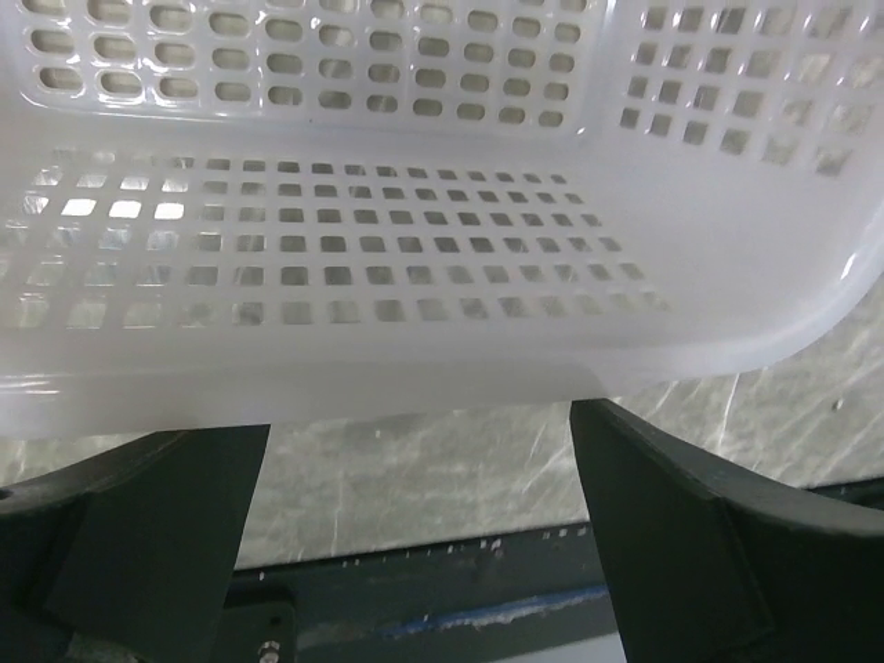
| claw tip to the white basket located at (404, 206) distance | 0.06 meters |
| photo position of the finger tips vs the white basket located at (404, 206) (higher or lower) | lower |
